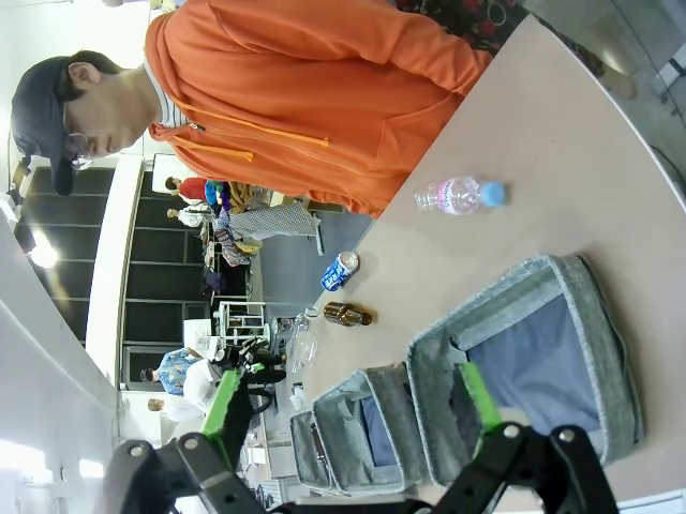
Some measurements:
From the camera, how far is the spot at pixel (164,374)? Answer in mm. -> About 4185 millimetres.
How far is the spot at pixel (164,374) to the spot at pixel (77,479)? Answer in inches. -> approx 67.7 inches
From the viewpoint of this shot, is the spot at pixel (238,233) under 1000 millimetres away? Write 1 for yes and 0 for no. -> 0
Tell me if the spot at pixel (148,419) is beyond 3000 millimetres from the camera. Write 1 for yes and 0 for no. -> 1
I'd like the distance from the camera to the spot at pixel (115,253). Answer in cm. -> 619.9 centimetres, roughly.
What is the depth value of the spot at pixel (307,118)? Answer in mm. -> Looks like 582 millimetres.
